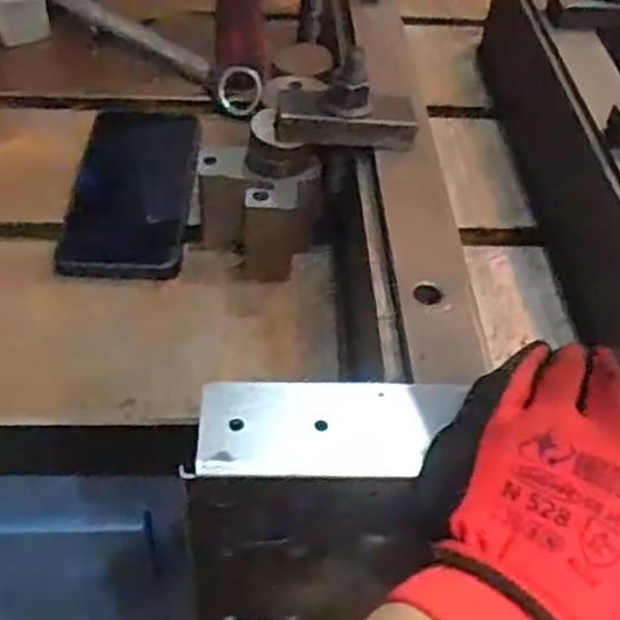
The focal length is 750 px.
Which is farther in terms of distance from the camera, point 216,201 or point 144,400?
point 216,201

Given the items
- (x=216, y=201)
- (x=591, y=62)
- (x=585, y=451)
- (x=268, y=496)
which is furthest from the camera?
(x=591, y=62)

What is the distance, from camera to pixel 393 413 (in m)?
0.32

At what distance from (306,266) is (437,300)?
0.445 ft

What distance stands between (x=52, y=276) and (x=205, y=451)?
220 mm

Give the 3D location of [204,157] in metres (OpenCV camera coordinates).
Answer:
(-0.065, -0.093, 0.463)

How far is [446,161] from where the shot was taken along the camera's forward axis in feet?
1.88

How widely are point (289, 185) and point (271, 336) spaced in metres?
0.09

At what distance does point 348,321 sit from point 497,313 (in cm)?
9.6

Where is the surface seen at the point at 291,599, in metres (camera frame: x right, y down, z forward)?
(-0.009, 0.145, 0.374)

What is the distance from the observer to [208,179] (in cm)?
45.0

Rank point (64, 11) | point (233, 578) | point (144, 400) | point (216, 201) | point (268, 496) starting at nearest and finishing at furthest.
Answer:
point (268, 496) < point (233, 578) < point (144, 400) < point (216, 201) < point (64, 11)

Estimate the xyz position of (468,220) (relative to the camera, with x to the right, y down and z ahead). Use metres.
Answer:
(0.110, -0.062, 0.526)

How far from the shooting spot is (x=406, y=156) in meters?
0.44

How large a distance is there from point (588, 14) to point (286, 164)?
275 mm

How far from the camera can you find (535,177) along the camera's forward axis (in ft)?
1.87

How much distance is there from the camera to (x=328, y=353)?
439 millimetres

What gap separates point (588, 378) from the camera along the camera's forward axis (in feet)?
0.99

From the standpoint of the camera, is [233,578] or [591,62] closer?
[233,578]

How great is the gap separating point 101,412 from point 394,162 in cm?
21.6

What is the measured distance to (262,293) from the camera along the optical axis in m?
0.47

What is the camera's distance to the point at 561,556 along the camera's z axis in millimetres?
251

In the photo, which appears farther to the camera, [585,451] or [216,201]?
[216,201]
